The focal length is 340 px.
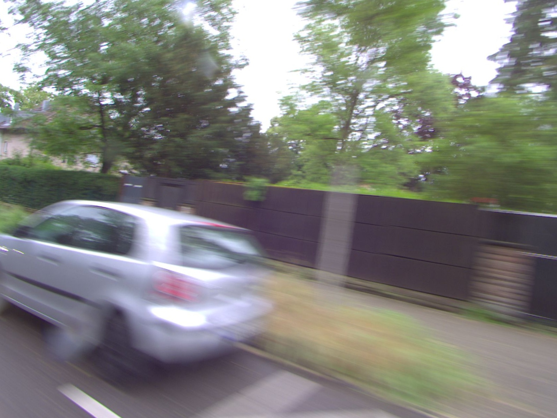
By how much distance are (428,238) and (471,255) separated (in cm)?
84

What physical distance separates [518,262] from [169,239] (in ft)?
20.8

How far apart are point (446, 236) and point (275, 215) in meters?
4.11

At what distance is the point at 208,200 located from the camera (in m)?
10.4

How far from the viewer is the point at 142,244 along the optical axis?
2992 mm

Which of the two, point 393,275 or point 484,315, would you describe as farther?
point 393,275

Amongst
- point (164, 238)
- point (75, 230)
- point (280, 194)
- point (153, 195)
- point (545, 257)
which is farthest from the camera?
point (153, 195)

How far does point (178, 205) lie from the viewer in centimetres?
1132

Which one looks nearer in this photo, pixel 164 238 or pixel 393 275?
pixel 164 238

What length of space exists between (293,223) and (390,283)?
8.94ft

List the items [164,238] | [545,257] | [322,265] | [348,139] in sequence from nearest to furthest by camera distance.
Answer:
[164,238], [348,139], [545,257], [322,265]

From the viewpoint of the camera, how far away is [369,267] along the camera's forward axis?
771 centimetres

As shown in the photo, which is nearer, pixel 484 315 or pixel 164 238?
pixel 164 238

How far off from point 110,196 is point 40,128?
150 inches

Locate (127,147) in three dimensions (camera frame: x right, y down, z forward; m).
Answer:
(-5.79, -2.26, 13.19)

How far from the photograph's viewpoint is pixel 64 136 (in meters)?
15.3

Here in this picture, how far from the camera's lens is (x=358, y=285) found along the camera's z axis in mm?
7788

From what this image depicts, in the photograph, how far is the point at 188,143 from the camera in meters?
11.6

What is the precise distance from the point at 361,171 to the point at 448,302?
1379 cm

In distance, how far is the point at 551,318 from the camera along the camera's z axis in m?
6.34

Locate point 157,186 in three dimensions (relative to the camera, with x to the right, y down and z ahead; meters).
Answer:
(-4.19, -0.73, 11.89)

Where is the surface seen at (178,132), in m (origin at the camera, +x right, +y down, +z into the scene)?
(-3.65, -2.66, 12.54)

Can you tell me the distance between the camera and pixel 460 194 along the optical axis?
9957mm
